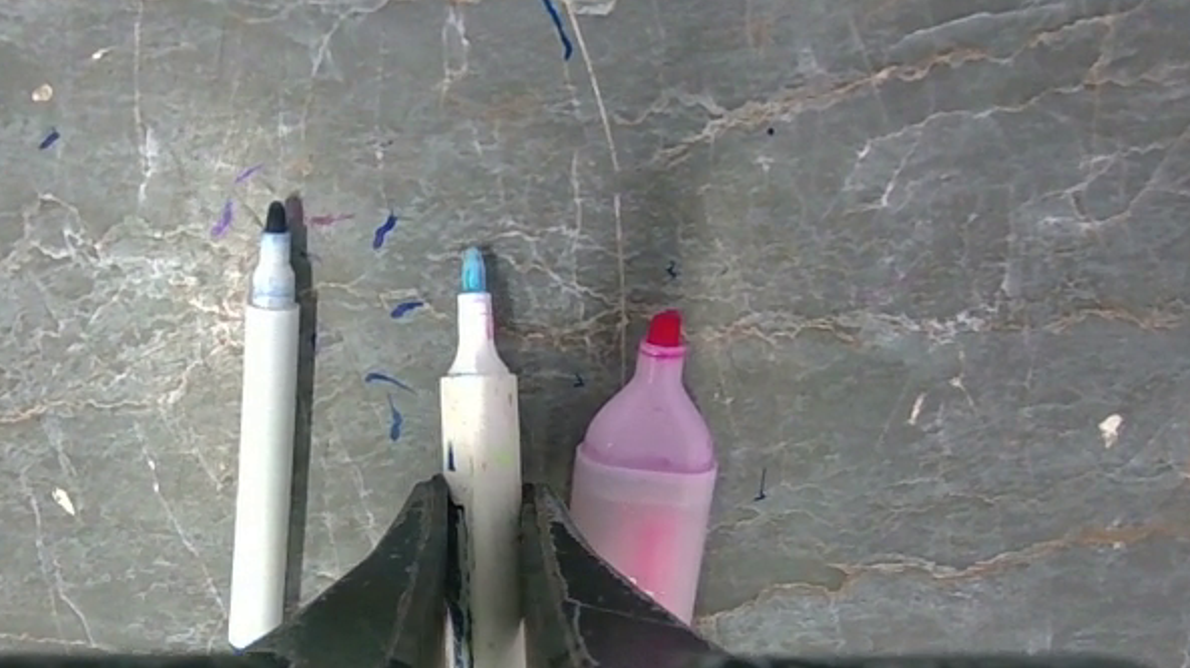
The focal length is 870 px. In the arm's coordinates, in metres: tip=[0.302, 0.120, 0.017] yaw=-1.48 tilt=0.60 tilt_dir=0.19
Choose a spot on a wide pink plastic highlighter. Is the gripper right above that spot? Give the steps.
Wide pink plastic highlighter: pixel (645, 480)
Spot straight below the gripper: (488, 499)
Error right in the picture ≈ 0.026 m
Error up in the picture ≈ 0.005 m
Picture right, in the arm's axes = (cos(yaw), sin(yaw)) = (cos(-1.48), sin(-1.48)) = (0.091, -0.996)
Picture up, in the arm's axes = (-sin(yaw), cos(yaw)) = (0.996, 0.091)
Move = error right · picture right + error up · picture up = 0.026 · (0.091, -0.996) + 0.005 · (0.996, 0.091) = (0.007, -0.025) m
Goal = tip + move = (0.302, 0.120) + (0.007, -0.025) = (0.309, 0.095) m
Length of the move = √(0.007² + (-0.025)²) = 0.026 m
Lined up (within 0.02 m)? 0.026 ≥ 0.02, so no
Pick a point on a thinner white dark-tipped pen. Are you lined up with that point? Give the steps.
Thinner white dark-tipped pen: pixel (267, 420)
Spot straight below the gripper: (488, 499)
Error right in the picture ≈ -0.039 m
Error up in the picture ≈ 0.013 m
Picture right, in the arm's axes = (cos(yaw), sin(yaw)) = (cos(-1.48), sin(-1.48)) = (0.091, -0.996)
Picture up, in the arm's axes = (-sin(yaw), cos(yaw)) = (0.996, 0.091)
Move = error right · picture right + error up · picture up = -0.039 · (0.091, -0.996) + 0.013 · (0.996, 0.091) = (0.009, 0.040) m
Goal = tip + move = (0.302, 0.120) + (0.009, 0.040) = (0.311, 0.160) m
Length of the move = √(0.009² + 0.040²) = 0.041 m
Lined up (within 0.02 m)? 0.041 ≥ 0.02, so no
